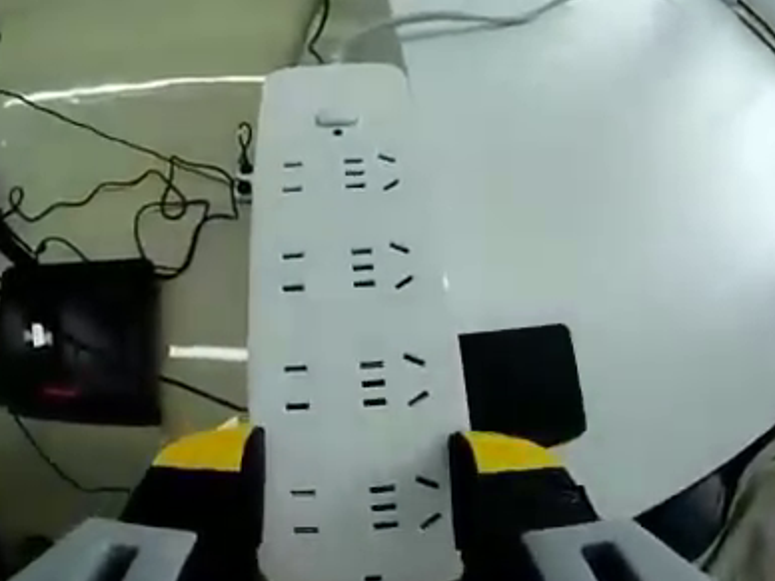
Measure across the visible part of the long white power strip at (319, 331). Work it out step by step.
Real size ≈ 7.0 cm
Opposite edges: (248, 338), (451, 320)
Size in pixels = √((451 − 248)² + (338 − 320)²) = 204 px
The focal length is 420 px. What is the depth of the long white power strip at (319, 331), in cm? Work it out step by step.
Distance = focal length × real size ÷ size in pixels = 420 × 7.0 ÷ 204 = 14.4 cm
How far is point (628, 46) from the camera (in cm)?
30.8
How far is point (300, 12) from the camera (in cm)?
146.9
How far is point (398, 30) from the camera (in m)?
0.247
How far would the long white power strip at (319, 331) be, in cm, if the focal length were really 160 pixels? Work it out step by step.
Distance = focal length × real size ÷ size in pixels = 160 × 7.0 ÷ 204 = 5.5 cm
